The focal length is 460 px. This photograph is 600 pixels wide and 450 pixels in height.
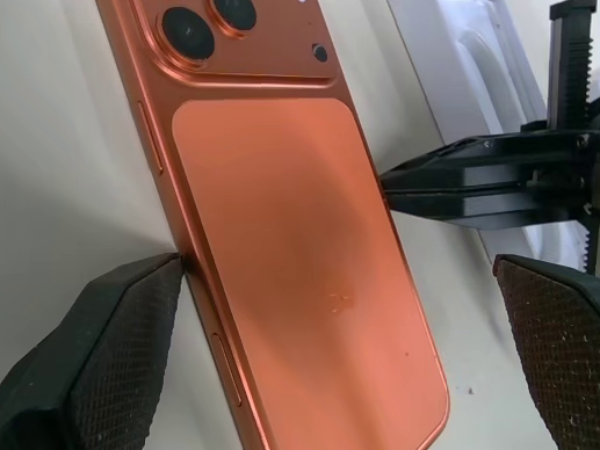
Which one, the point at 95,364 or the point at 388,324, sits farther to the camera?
the point at 388,324

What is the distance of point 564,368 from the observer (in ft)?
0.25

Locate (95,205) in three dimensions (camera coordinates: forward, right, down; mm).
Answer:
(100, -45, -4)

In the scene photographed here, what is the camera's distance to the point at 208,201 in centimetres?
9.9

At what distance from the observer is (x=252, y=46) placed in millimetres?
120

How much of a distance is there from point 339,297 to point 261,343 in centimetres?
2.8

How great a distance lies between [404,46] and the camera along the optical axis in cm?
21.8

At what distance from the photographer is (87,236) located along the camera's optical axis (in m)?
0.10

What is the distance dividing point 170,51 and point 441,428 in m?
0.13

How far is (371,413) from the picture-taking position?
0.380 feet

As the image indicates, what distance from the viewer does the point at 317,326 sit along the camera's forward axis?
11.0 cm

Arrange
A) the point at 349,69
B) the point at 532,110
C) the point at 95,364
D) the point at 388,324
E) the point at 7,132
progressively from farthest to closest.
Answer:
the point at 532,110, the point at 349,69, the point at 388,324, the point at 7,132, the point at 95,364

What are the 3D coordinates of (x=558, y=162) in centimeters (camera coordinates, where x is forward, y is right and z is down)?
(14.9, 8.5, -2.0)

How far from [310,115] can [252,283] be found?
54 millimetres

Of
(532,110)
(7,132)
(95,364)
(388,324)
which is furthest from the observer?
(532,110)

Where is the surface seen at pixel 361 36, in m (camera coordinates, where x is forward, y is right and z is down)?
(0.194, 0.026, -0.080)

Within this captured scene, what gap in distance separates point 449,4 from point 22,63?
0.687ft

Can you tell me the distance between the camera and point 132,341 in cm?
7.2

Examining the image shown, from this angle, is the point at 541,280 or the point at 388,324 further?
the point at 388,324

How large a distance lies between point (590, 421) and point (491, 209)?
0.293 ft

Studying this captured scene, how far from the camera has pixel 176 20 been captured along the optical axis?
105 mm

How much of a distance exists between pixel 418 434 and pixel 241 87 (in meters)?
0.10

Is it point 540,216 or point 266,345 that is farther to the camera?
point 540,216
